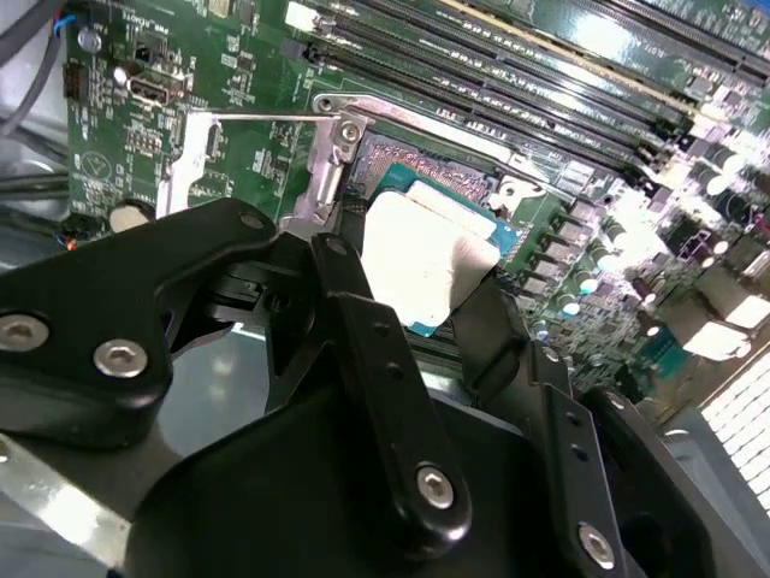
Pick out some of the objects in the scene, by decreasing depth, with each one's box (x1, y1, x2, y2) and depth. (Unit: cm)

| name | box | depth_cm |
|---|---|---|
| cylindrical capacitor | [532, 320, 550, 342] | 24.0 |
| cylindrical capacitor | [636, 309, 661, 337] | 23.2 |
| cylindrical capacitor | [557, 293, 580, 317] | 22.8 |
| cylindrical capacitor | [632, 277, 657, 305] | 22.0 |
| cylindrical capacitor | [573, 270, 599, 295] | 22.0 |
| cylindrical capacitor | [591, 244, 620, 272] | 21.2 |
| cylindrical capacitor | [692, 246, 715, 269] | 20.9 |
| cylindrical capacitor | [604, 223, 633, 250] | 20.7 |
| cylindrical capacitor | [706, 232, 729, 256] | 20.3 |
| cylindrical capacitor | [715, 191, 754, 226] | 19.5 |
| cylindrical capacitor | [691, 164, 730, 196] | 19.0 |
| green motherboard | [64, 0, 770, 387] | 18.8 |
| black RAM slot | [334, 17, 639, 158] | 18.7 |
| cylindrical capacitor | [705, 143, 746, 176] | 18.6 |
| black RAM slot | [354, 0, 657, 129] | 18.0 |
| black RAM slot | [313, 47, 629, 177] | 17.4 |
| black RAM slot | [569, 0, 769, 88] | 16.5 |
| black RAM slot | [606, 0, 770, 82] | 16.1 |

